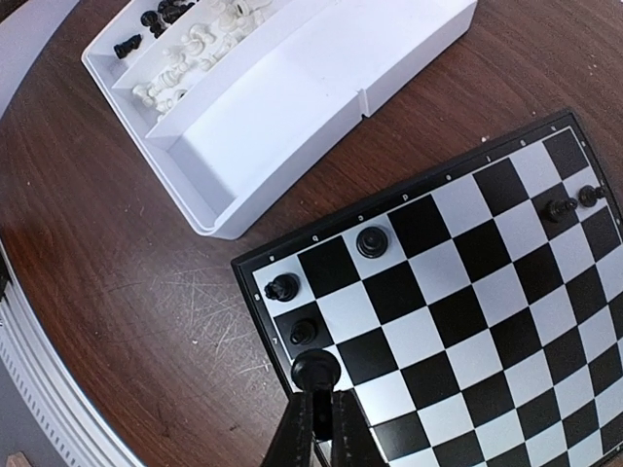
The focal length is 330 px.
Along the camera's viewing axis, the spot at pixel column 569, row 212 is 18.1 centimeters out.
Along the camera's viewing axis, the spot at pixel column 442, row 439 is 18.1 centimeters out.
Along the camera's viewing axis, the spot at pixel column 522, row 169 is 19.1 centimeters out.
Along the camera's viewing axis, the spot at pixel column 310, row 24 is 24.6 centimeters out.
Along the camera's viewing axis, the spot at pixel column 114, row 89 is 24.3 centimeters out.
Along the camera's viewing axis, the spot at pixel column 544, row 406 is 16.9 centimeters out.
